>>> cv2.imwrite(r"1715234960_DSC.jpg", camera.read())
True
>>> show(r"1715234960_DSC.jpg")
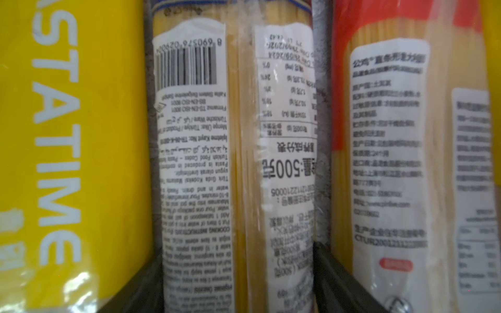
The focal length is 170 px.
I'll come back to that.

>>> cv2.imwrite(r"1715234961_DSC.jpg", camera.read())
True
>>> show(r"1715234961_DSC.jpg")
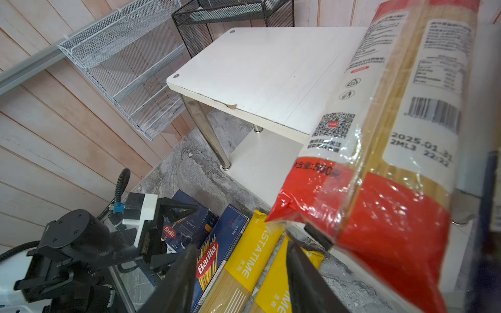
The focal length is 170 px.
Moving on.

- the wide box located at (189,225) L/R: left
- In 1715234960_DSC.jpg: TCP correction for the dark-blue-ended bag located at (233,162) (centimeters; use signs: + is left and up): (+0, +5)
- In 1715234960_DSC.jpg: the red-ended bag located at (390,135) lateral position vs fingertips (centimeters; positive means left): -7
